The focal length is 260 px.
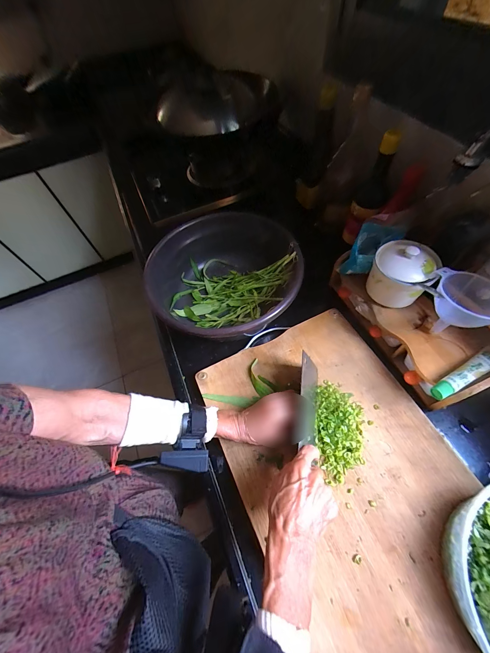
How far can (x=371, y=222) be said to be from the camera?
1.578ft

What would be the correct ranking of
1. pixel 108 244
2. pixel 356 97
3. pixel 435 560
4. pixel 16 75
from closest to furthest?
pixel 435 560 < pixel 356 97 < pixel 16 75 < pixel 108 244

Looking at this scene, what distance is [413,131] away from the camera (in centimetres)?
45.4

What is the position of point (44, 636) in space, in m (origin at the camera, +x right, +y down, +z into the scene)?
(-0.151, 0.233, 0.194)

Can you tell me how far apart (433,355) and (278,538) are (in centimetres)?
35.9

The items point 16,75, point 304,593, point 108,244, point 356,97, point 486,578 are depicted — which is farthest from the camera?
point 108,244

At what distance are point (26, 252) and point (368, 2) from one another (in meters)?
1.783

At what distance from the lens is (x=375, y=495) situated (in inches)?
15.20

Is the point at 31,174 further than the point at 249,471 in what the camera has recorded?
Yes

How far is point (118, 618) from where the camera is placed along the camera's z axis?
0.847ft

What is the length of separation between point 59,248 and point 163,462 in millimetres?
1633

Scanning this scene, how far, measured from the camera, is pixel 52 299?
1658 mm

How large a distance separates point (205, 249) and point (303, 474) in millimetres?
503

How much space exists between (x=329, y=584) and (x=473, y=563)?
0.173 m

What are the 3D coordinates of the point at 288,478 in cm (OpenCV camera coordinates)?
(5.2, 18.3, 31.2)

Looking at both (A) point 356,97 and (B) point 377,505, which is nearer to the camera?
(B) point 377,505

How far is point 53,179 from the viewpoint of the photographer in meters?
1.201

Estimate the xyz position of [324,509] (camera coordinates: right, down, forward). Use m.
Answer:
(0.091, 0.209, 0.296)

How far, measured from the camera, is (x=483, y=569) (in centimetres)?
29.9

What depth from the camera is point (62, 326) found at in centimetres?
172.3

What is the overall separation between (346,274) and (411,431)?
0.298 m

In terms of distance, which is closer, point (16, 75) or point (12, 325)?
point (16, 75)

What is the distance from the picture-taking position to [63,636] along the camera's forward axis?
0.214 m
